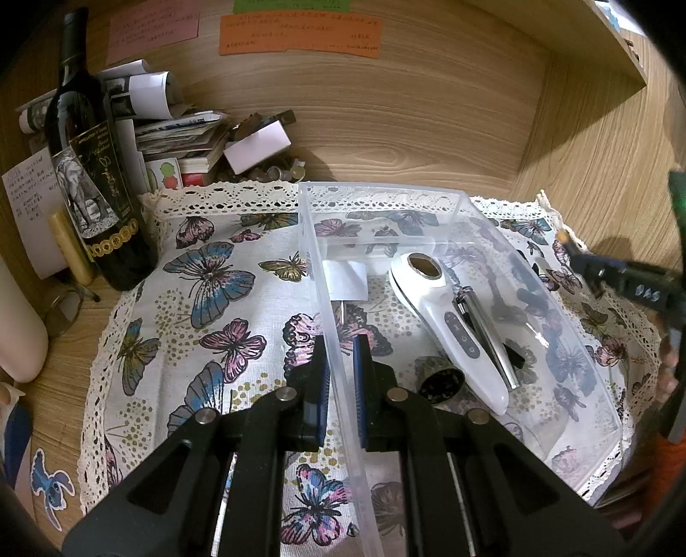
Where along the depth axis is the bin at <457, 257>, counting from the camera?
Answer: 27.0 centimeters.
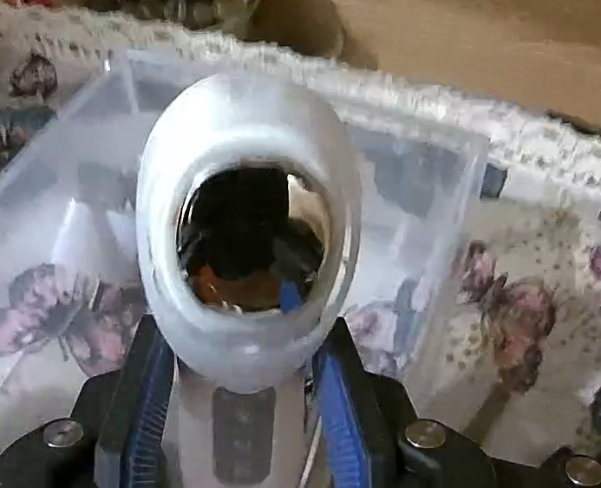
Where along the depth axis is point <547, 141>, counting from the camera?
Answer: 27.1 centimeters.
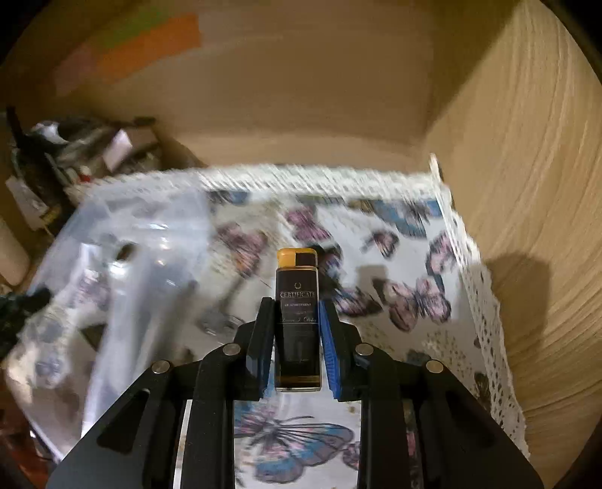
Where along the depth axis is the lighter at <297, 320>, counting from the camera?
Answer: 11.0 centimeters.
